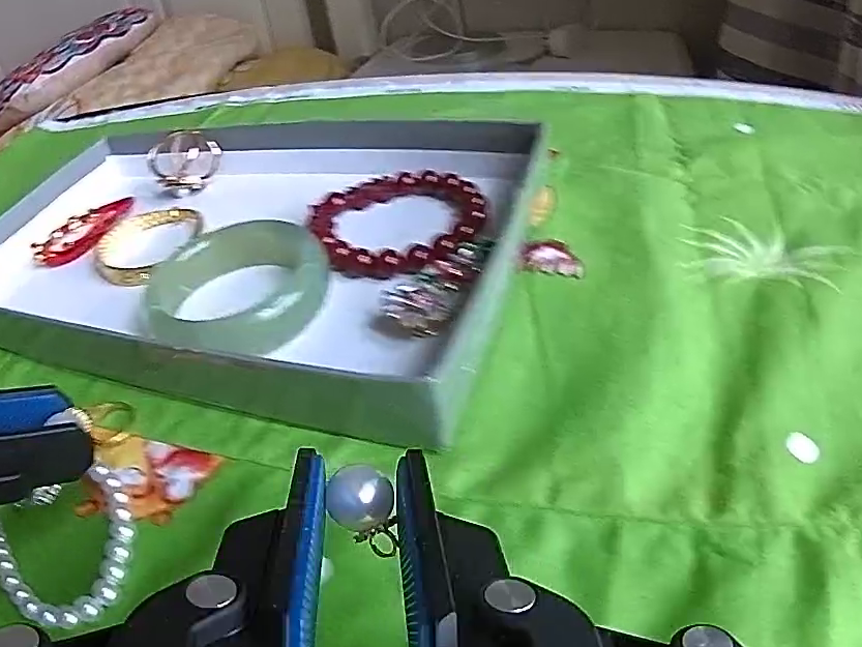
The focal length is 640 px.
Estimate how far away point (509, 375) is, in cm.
20.4
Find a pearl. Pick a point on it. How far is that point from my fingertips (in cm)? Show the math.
Where the fingertips would meet: pixel (366, 492), depth ~ 12.9 cm
Pearl: pixel (358, 493), depth ~ 11.7 cm
Ahead = object depth - fingertip depth = 11.7 - 12.9 = -1.2 cm
Right of the fingertips ~ -0.2 cm
Down from the fingertips ~ -0.3 cm
Distance = sqrt(ahead**2 + right**2 + down**2) = sqrt((-1.2)**2 + (-0.2)**2 + (-0.3)**2) = 1.3 cm
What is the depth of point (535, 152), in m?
0.258
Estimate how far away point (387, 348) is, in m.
0.225
